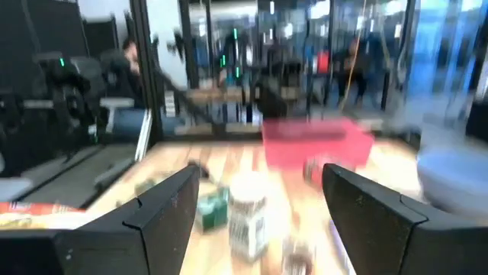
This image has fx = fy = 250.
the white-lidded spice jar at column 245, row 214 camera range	30.2 centimetres
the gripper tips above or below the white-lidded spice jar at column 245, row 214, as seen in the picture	Above
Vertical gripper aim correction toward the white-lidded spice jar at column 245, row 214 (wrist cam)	Down
